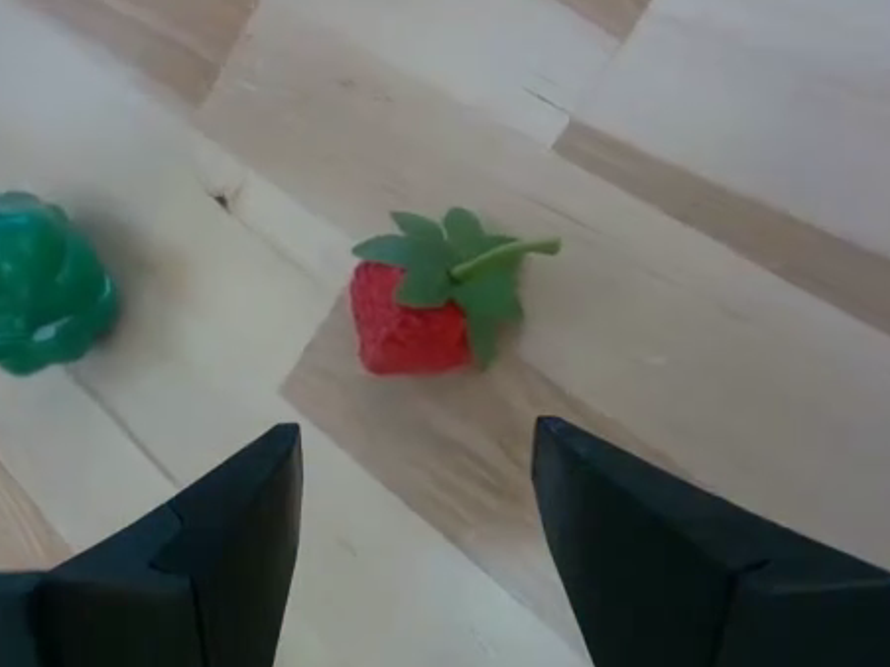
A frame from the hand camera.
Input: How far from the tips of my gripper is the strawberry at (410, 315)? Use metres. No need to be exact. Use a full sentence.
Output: The Euclidean distance from the gripper fingertips to the strawberry at (410, 315) is 0.03 m.
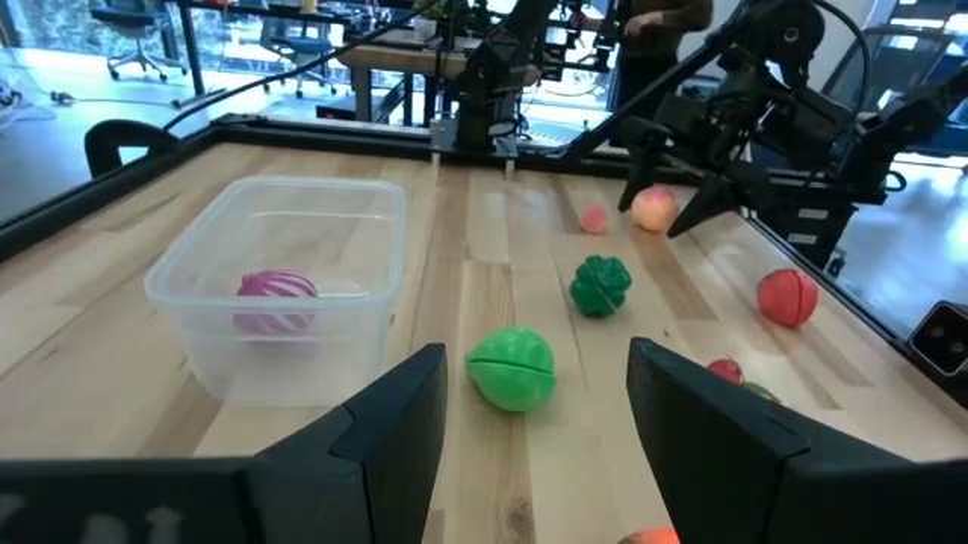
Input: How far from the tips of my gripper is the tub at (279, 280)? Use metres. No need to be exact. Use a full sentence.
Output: The Euclidean distance from the gripper fingertips to the tub at (279, 280) is 0.24 m.
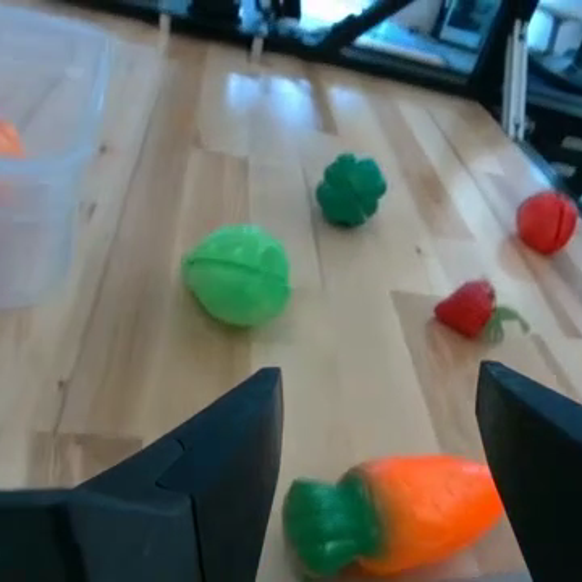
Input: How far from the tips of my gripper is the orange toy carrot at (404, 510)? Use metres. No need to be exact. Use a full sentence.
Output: The Euclidean distance from the gripper fingertips to the orange toy carrot at (404, 510) is 0.09 m.
